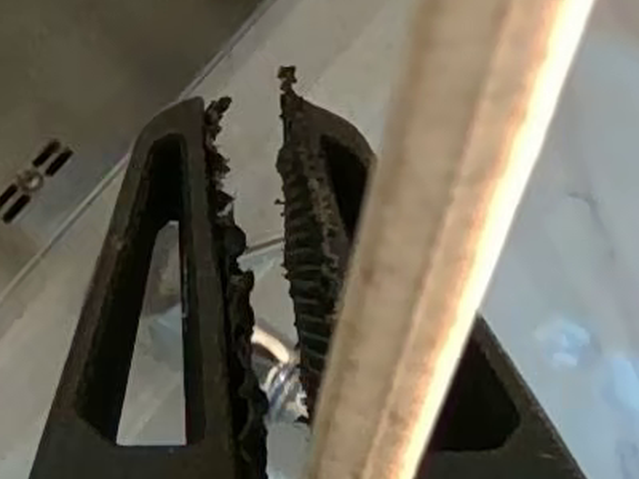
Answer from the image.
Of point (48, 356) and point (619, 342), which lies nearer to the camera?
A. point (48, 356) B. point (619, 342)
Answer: A
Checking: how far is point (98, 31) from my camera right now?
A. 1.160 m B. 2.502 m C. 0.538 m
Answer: C
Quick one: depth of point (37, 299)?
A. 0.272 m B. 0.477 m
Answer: B
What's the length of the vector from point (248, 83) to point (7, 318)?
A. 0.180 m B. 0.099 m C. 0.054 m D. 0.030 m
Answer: A
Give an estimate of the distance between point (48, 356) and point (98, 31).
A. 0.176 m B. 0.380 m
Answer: A
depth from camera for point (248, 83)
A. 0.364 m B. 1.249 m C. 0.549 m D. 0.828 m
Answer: C
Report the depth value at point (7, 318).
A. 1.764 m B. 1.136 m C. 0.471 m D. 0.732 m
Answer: C
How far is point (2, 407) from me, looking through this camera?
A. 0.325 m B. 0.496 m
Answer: B
